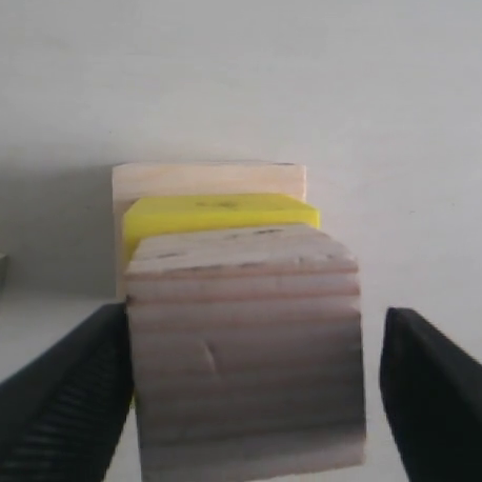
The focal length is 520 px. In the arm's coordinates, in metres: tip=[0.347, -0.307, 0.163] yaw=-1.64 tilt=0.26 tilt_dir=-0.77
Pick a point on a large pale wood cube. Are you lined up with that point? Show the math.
Large pale wood cube: pixel (245, 318)
Spot straight below the gripper: (266, 344)
Offset right in the image ≈ -0.007 m
Offset up in the image ≈ 0.010 m
Image right, in the arm's axes = (cos(yaw), sin(yaw)) = (cos(-1.64), sin(-1.64)) = (-0.069, -0.998)
Image up, in the arm's axes = (-sin(yaw), cos(yaw)) = (0.998, -0.069)
Move = offset right · image right + offset up · image up = -0.007 · (-0.069, -0.998) + 0.010 · (0.998, -0.069) = (0.010, 0.006) m
Target = tip + move = (0.347, -0.307) + (0.010, 0.006) = (0.357, -0.301) m
Length of the move = √(0.010² + 0.006²) = 0.012 m
Lined up (within 0.02 m)? 0.012 < 0.02, so yes
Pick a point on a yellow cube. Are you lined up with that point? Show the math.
Yellow cube: pixel (152, 216)
Spot straight below the gripper: (266, 344)
Offset right in the image ≈ -0.027 m
Offset up in the image ≈ 0.022 m
Image right, in the arm's axes = (cos(yaw), sin(yaw)) = (cos(-1.64), sin(-1.64)) = (-0.069, -0.998)
Image up, in the arm's axes = (-sin(yaw), cos(yaw)) = (0.998, -0.069)
Move = offset right · image right + offset up · image up = -0.027 · (-0.069, -0.998) + 0.022 · (0.998, -0.069) = (0.024, 0.025) m
Target = tip + move = (0.347, -0.307) + (0.024, 0.025) = (0.371, -0.282) m
Length of the move = √(0.024² + 0.025²) = 0.035 m
Lined up (within 0.02 m)? 0.035 ≥ 0.02, so no
